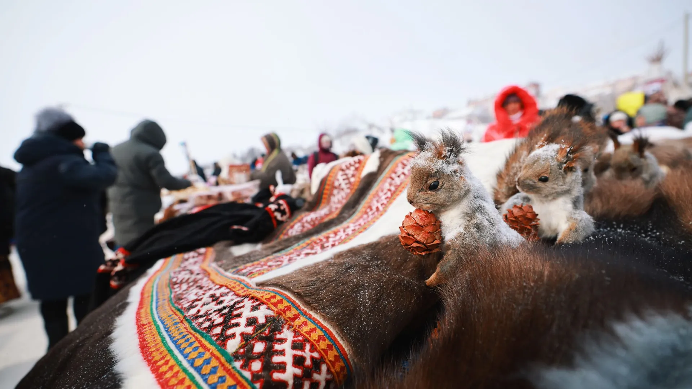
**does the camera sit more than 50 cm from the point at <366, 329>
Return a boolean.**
true

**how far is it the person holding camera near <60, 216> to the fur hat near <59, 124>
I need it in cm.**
About 58 cm.

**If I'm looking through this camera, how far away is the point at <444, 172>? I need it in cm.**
Approximately 87 cm.

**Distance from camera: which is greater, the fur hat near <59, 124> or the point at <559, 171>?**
The farther one is the fur hat near <59, 124>.

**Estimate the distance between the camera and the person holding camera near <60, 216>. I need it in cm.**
I'd say 214 cm.

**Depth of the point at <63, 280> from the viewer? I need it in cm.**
The point at <63, 280> sits about 217 cm away.

